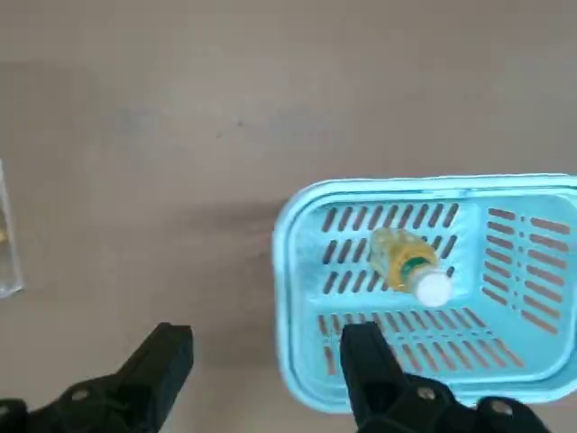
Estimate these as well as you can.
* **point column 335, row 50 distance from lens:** 0.454 meters
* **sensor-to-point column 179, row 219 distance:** 0.490 meters
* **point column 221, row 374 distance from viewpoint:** 0.539 meters
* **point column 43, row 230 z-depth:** 0.485 meters
